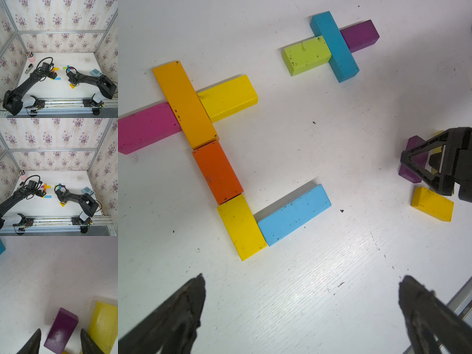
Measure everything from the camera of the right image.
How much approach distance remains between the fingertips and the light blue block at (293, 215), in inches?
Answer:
5 inches.
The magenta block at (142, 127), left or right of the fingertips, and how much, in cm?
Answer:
16 centimetres to the left.
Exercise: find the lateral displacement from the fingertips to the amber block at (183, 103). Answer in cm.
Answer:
13 centimetres to the left.
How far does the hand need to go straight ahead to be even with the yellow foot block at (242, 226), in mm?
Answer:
104 millimetres.
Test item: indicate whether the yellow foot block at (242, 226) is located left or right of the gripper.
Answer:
Left.
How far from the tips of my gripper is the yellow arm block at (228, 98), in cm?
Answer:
20 centimetres.
